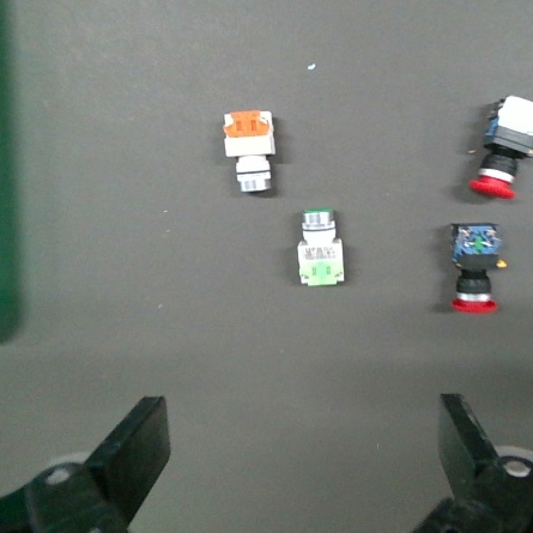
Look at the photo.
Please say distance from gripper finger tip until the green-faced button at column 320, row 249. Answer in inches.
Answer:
9.0 inches
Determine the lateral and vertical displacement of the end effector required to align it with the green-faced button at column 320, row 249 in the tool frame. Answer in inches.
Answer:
left by 0.1 inches, up by 1.7 inches
